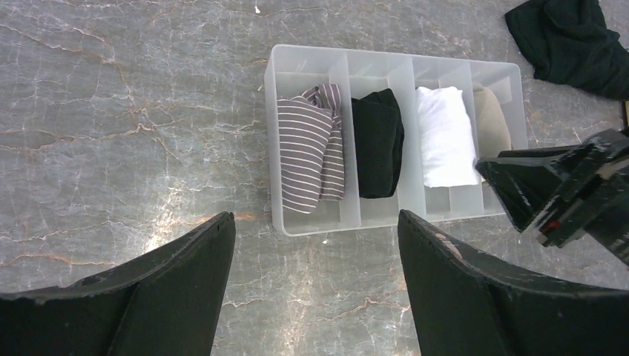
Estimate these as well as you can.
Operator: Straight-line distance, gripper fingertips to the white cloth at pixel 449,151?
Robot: 22.1 centimeters
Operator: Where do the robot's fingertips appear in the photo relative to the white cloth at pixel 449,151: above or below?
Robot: below
